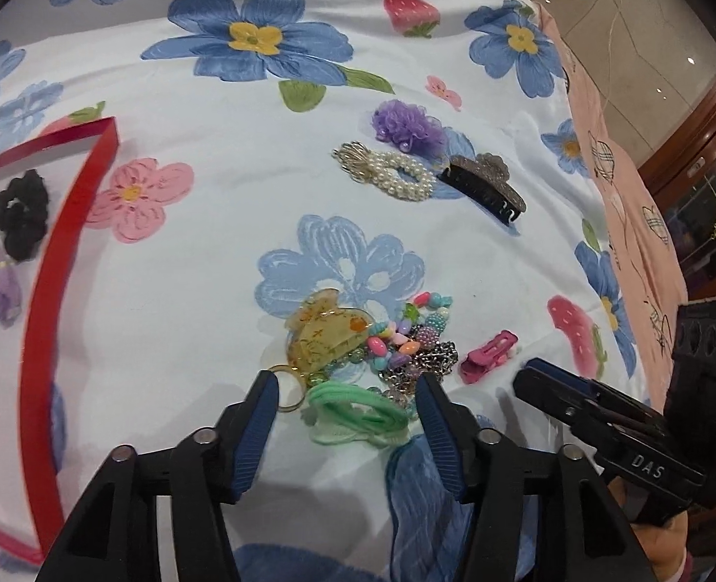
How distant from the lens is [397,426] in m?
0.128

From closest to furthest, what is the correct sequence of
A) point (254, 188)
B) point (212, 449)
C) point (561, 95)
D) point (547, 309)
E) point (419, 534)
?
1. point (212, 449)
2. point (419, 534)
3. point (254, 188)
4. point (547, 309)
5. point (561, 95)

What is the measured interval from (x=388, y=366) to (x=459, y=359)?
0.054 metres

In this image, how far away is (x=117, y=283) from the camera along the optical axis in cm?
12.7

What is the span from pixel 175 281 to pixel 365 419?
0.399ft

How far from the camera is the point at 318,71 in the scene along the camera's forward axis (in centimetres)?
29.8

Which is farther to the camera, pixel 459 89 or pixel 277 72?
pixel 459 89

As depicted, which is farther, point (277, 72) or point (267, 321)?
point (277, 72)

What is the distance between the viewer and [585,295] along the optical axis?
301mm

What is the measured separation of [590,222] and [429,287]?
0.490 meters

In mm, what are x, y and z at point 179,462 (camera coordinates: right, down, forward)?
(-45, 43, 58)

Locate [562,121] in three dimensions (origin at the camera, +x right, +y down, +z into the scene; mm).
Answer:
(408, -340, 426)

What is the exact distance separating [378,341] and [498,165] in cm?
24.3

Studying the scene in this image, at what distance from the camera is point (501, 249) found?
0.257 m

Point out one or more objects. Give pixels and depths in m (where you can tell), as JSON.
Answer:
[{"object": "purple scrunchie", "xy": [407, 125], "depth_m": 0.265}, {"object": "gold ring", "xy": [286, 389]}, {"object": "pearl band", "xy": [393, 171]}, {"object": "red tray", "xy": [44, 293]}, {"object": "mint green hair tie", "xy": [356, 415]}, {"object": "silver chain", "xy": [429, 359]}]

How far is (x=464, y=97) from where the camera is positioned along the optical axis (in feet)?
1.452

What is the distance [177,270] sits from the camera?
0.145 m

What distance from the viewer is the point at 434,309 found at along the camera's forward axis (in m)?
0.191
